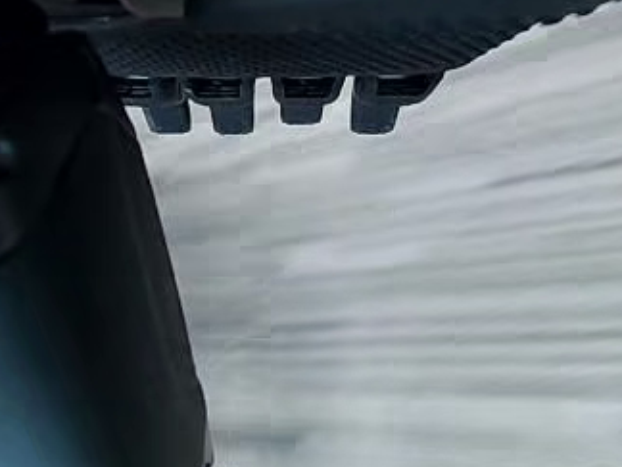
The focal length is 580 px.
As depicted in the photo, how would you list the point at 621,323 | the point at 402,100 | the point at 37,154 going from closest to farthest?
the point at 37,154
the point at 402,100
the point at 621,323

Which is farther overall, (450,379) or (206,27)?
(450,379)

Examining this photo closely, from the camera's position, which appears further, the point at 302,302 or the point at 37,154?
the point at 302,302

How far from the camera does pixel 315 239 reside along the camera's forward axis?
690 millimetres

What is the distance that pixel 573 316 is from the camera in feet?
1.774

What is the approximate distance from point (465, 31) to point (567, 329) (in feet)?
1.738

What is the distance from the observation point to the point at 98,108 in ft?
0.196

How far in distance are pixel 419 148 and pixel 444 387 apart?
0.254 meters

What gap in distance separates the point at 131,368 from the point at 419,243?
57.9 cm

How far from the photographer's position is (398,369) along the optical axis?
0.613 meters

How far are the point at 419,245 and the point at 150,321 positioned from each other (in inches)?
22.68

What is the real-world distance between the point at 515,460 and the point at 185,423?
547 mm

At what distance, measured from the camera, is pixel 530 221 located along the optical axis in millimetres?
573

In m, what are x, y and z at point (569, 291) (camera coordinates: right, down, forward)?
(0.236, 0.054, 0.545)

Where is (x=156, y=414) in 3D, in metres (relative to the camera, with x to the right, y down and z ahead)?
(-0.018, 0.021, 0.067)

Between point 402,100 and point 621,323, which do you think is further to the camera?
point 621,323

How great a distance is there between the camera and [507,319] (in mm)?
568

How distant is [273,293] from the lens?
0.708 m

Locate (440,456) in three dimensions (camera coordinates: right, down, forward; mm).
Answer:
(128, 222, 578)

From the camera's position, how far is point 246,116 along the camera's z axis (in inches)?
6.23

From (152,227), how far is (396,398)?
58.0 centimetres

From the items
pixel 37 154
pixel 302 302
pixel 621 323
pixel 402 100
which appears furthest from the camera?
pixel 302 302

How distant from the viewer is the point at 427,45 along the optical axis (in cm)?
7.3
